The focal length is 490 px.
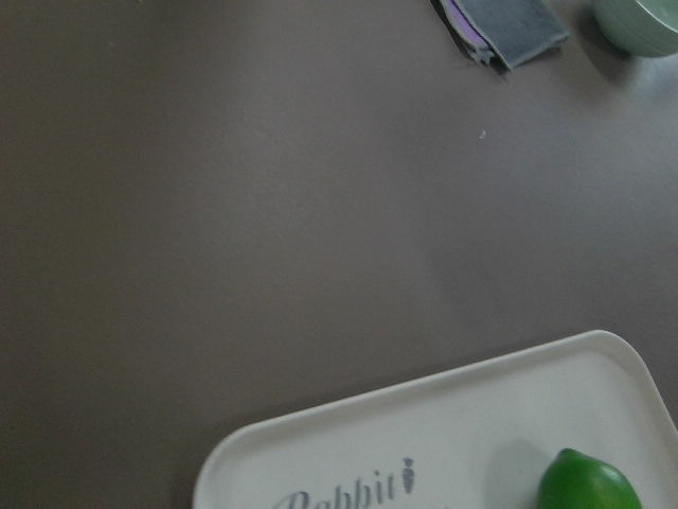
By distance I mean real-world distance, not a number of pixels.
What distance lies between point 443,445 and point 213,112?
9.73 inches

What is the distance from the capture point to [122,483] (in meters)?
0.221

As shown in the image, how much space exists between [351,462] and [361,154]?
0.659ft

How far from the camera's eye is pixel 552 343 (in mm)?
326

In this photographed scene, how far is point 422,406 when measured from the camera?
28.5 cm

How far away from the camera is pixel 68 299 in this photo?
24.4 centimetres

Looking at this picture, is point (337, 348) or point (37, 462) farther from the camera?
point (337, 348)

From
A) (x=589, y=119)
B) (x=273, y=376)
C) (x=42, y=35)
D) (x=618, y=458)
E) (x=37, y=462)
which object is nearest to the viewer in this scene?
(x=37, y=462)

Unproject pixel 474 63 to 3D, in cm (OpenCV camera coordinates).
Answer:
(11.8, -17.0, 43.2)

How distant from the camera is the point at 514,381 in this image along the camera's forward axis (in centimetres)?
31.3

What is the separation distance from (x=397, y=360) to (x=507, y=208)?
6.26 inches

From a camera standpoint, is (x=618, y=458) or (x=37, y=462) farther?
(x=618, y=458)

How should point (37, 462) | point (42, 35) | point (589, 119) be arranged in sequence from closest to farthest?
point (37, 462)
point (42, 35)
point (589, 119)

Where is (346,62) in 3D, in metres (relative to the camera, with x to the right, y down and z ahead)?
(0.006, -0.150, 0.378)

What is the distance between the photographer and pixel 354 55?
1.258ft

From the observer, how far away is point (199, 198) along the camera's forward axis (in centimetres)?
29.1

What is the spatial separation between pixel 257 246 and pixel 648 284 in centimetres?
31.7

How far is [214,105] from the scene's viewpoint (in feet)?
1.050

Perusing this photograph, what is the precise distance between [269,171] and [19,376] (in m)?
0.175

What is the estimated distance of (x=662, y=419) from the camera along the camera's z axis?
332 mm

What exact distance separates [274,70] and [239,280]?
0.162m

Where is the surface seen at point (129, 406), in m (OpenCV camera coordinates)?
(-0.100, 0.071, 0.235)

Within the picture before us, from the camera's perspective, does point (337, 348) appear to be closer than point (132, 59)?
Yes
